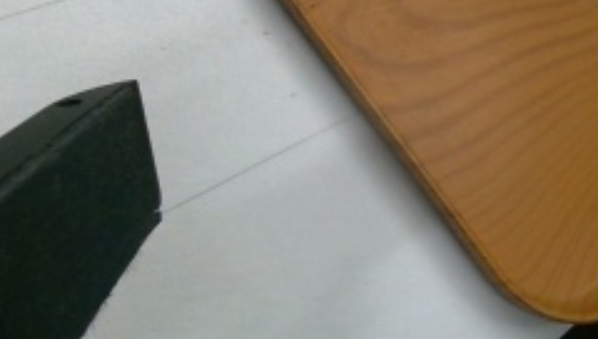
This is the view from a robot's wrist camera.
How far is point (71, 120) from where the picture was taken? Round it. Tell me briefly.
Judging by eye, point (71, 120) is 3 inches from the camera.

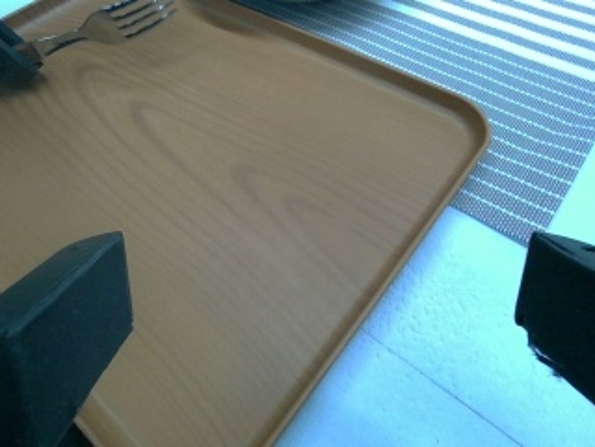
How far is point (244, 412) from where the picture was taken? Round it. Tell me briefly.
Judging by eye, point (244, 412) is 7 inches from the camera.

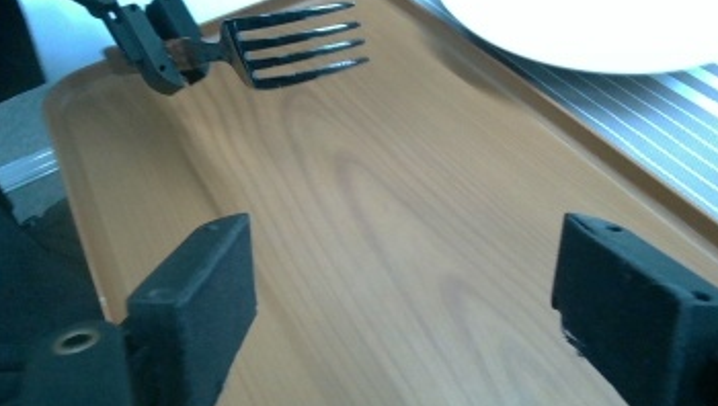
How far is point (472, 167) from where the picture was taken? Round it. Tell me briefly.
Judging by eye, point (472, 167) is 10 inches from the camera.

